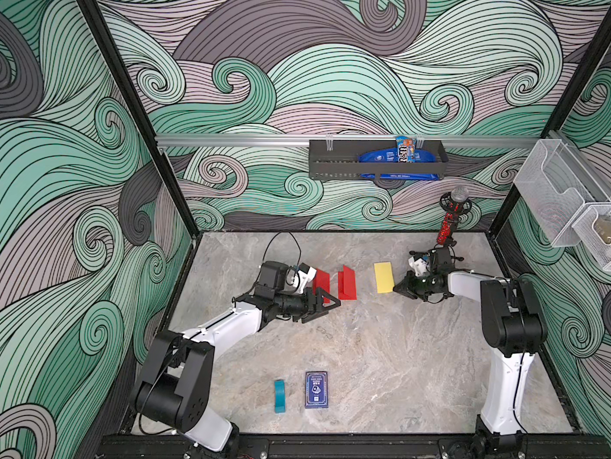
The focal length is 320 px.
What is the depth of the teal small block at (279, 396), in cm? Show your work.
Actual size ≈ 8.2 cm
Edges: (279, 380), (279, 413)
Size in pixels = 413 - 380 = 33 px
Distance = focal length · actual size / size in pixels = 320 · 8.2 / 33 = 79.5 cm
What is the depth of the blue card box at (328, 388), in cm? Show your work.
Actual size ≈ 9.3 cm
Edges: (328, 370), (328, 407)
Size in pixels = 407 - 370 = 37 px
Distance = focal length · actual size / size in pixels = 320 · 9.3 / 37 = 80.4 cm
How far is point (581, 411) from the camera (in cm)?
84.7
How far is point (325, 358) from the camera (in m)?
0.911
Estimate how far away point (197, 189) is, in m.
1.142
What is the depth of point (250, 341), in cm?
94.1
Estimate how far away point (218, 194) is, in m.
1.159
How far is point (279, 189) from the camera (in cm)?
113.7
